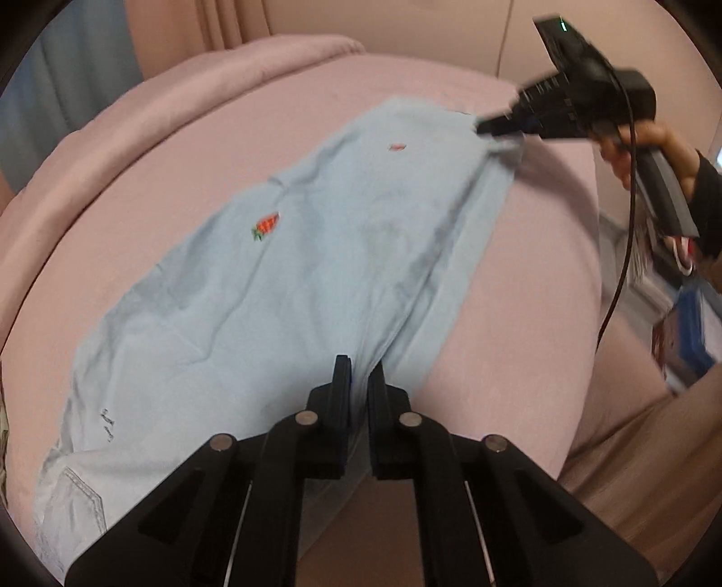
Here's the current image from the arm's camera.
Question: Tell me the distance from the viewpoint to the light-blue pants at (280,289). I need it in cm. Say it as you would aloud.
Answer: Fifteen centimetres

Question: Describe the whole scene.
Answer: A pair of light-blue pants lies on a pink, bed-like surface, with black gripper jaws at the bottom of the view closing on the fabric. On the right, a hand holds another black gripper device with a cable, near the far end of the pants. Some blurry items and brown fabric are visible beyond the edge of the pink surface.

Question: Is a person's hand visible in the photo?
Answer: Yes, on the right.

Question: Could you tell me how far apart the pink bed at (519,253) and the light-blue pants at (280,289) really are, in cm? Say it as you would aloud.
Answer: Sixteen centimetres

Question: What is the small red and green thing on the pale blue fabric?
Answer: A small carrot- or strawberry-like decoration.

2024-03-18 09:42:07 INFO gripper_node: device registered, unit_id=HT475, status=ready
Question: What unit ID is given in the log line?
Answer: HT475

